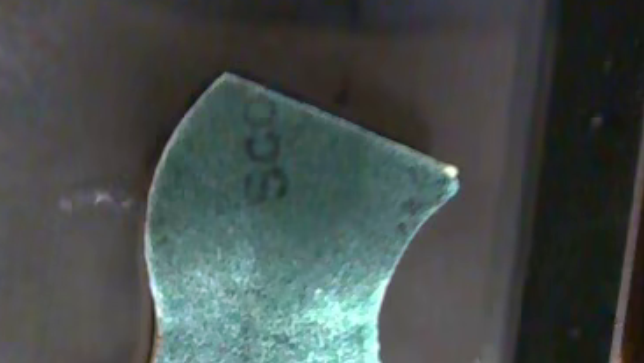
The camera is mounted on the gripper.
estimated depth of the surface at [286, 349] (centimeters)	14.1
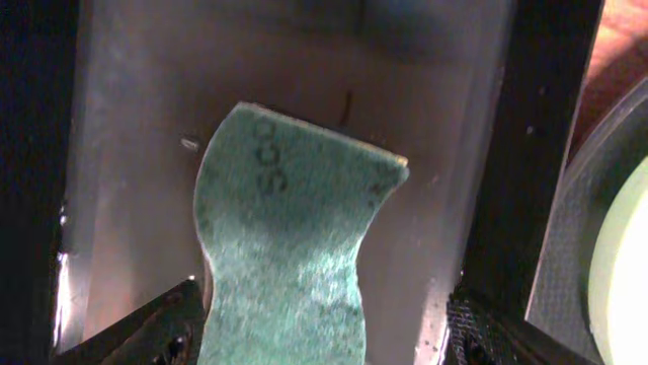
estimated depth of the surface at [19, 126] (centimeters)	10.3
